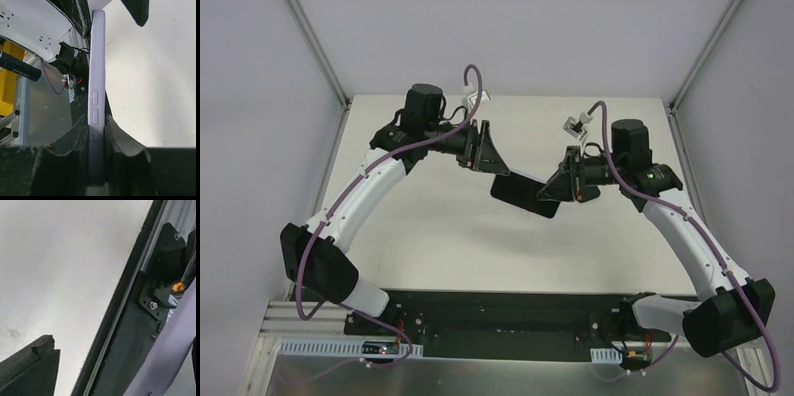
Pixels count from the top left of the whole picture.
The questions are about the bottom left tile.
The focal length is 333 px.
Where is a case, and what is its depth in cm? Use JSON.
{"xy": [184, 331], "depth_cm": 14.2}
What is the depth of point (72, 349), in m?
0.47
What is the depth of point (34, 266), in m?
0.44
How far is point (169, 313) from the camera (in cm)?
63.2
